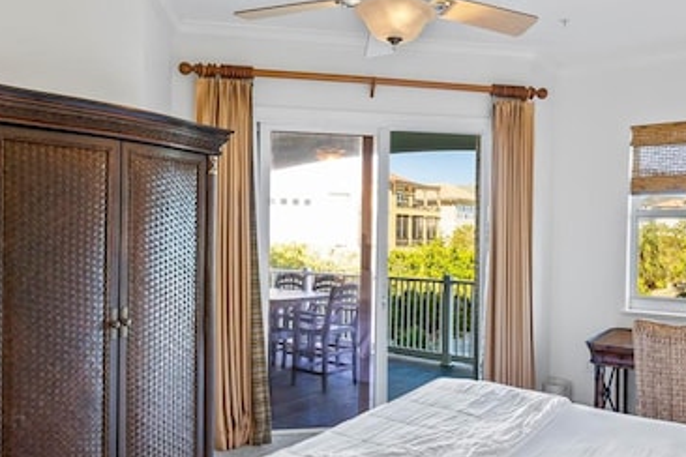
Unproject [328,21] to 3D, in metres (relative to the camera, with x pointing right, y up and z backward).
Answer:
(-0.08, 1.29, -3.91)

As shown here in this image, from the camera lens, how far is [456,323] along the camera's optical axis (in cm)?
437

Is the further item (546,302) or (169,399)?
(546,302)

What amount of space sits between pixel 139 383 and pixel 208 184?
939 millimetres

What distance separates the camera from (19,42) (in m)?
2.93

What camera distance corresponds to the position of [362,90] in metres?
4.16

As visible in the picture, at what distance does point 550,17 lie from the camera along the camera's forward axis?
11.9ft

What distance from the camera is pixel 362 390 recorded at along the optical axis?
4.26 metres

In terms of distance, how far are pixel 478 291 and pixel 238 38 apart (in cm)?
232

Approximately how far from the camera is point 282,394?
4.21m

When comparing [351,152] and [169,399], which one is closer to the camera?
[169,399]

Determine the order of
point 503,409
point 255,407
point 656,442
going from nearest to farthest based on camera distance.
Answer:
point 656,442, point 503,409, point 255,407

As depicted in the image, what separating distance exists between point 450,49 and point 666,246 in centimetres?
203

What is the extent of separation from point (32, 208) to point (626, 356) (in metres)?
3.19

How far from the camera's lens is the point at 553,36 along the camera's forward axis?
3.95 m

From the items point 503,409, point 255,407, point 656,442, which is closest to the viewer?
point 656,442

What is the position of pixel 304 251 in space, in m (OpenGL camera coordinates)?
(-0.24, -0.16, -4.19)

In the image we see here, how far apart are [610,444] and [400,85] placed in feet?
8.94

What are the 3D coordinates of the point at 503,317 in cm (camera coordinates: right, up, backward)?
(110, -61, -415)

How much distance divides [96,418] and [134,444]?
0.22 meters

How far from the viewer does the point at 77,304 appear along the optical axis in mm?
2510

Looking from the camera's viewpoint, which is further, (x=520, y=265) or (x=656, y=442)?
(x=520, y=265)

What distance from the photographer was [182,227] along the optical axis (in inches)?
114
